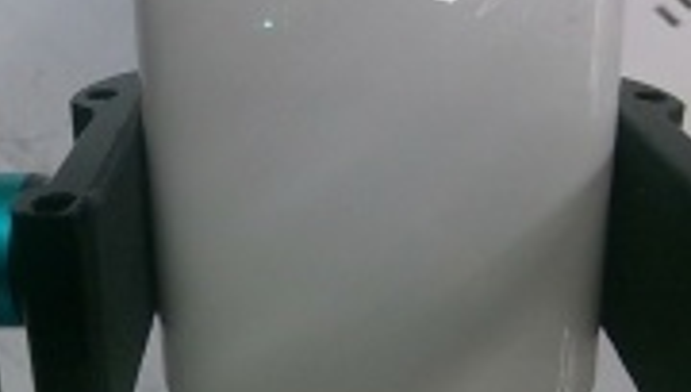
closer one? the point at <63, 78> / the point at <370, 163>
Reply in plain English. The point at <370, 163>, I think.
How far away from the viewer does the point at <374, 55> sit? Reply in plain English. The point at <374, 55> sits about 8.9 centimeters away.
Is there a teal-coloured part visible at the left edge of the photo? Yes, there is.
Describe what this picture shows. A close-up of a smooth, glossy whitish-grey object between two black gripper fingers, against a pale background.
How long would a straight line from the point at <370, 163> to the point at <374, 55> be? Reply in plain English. About 1.2 centimeters, straight-line.
